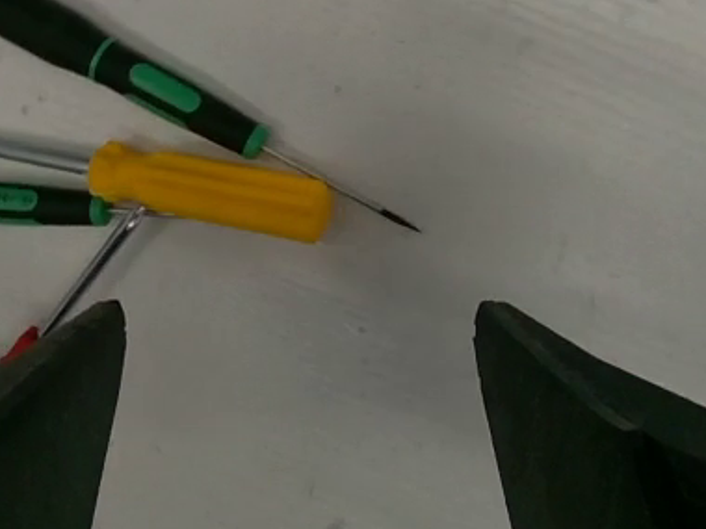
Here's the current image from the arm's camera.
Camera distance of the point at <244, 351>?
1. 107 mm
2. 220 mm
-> 2
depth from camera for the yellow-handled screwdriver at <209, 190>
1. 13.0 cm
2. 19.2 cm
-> 2
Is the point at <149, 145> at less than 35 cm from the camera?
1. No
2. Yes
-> 2
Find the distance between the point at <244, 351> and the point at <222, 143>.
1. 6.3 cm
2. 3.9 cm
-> 1
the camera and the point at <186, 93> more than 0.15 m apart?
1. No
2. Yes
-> 2
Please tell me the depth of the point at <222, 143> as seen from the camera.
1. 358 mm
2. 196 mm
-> 2
